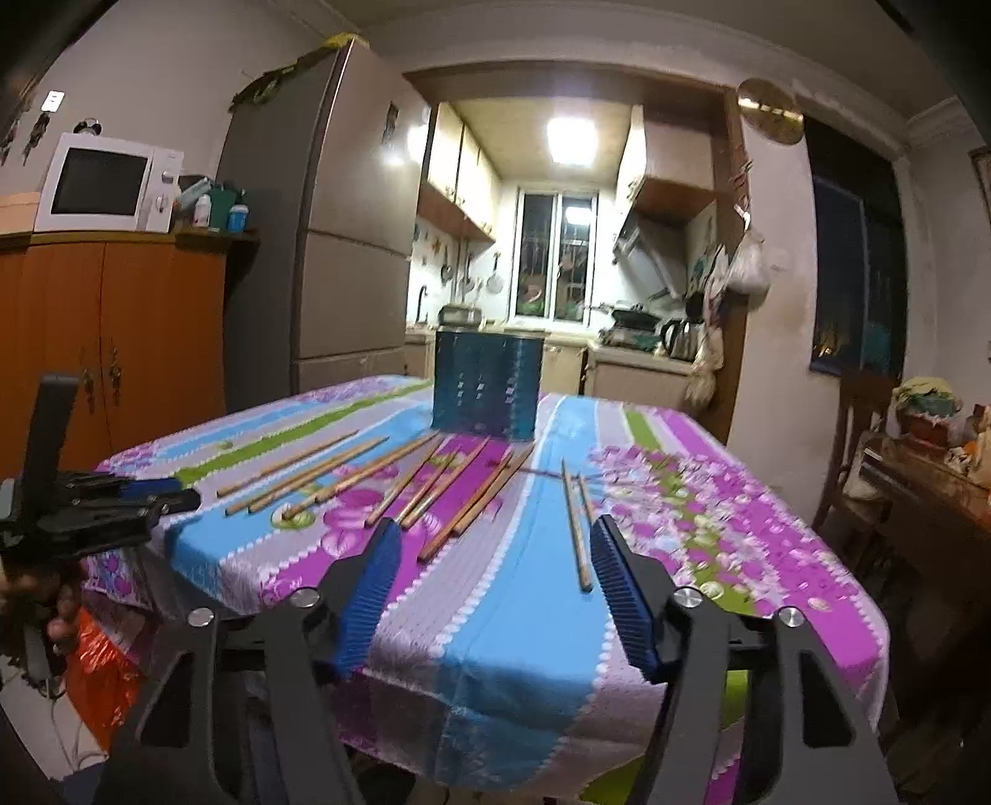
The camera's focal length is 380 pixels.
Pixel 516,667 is 0.0 centimetres above the table.
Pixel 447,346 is 11.5 centimetres above the table.
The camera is 15.0 centimetres above the table.
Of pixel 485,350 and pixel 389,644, pixel 389,644 is lower.
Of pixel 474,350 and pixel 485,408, pixel 474,350 is higher.
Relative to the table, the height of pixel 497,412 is 3.6 centimetres.
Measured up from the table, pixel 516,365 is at 9.9 centimetres.
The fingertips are 8.2 centimetres off the table.
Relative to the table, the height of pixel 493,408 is 4.1 centimetres.
